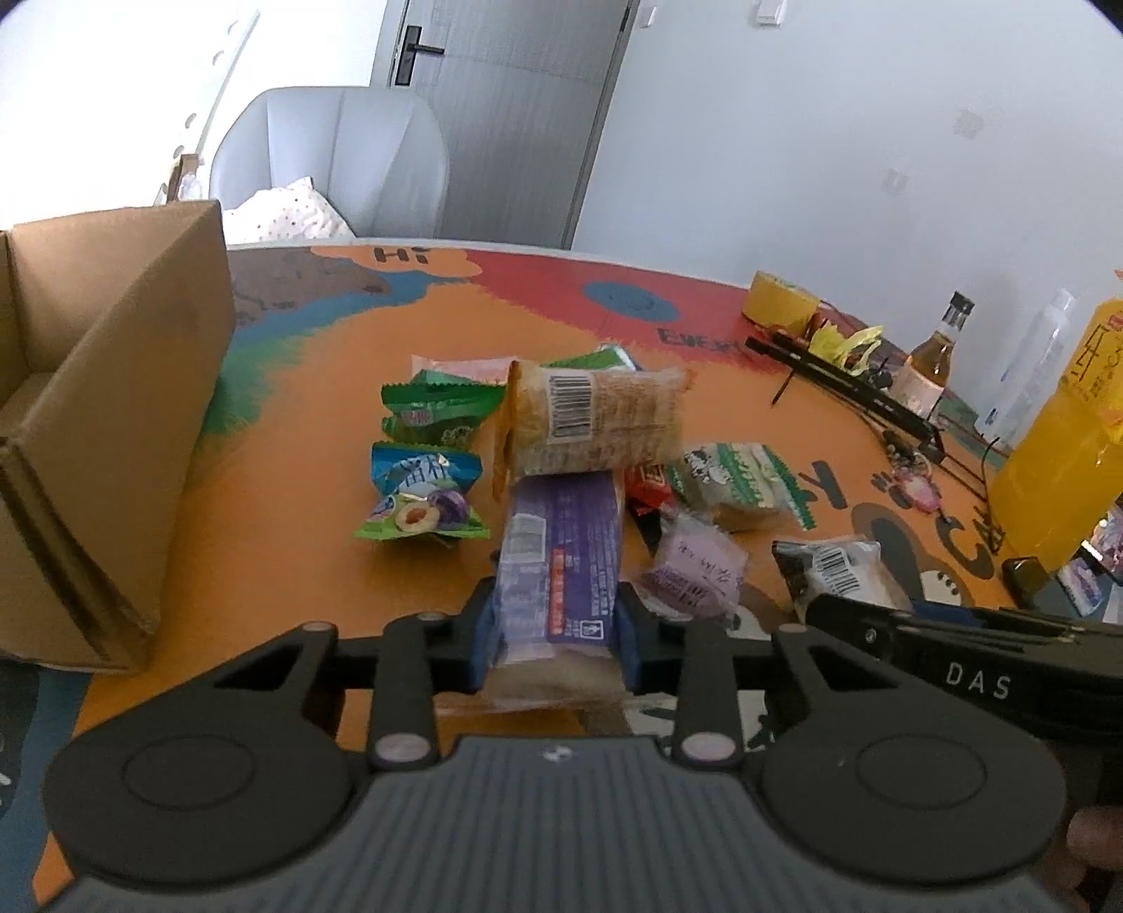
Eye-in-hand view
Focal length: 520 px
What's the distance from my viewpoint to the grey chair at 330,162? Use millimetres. 824 millimetres
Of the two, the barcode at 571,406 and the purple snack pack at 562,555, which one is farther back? The barcode
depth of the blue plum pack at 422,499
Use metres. 0.187 metres
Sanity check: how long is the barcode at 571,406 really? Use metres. 0.025 metres
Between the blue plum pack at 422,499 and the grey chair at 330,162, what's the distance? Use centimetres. 96.5 centimetres
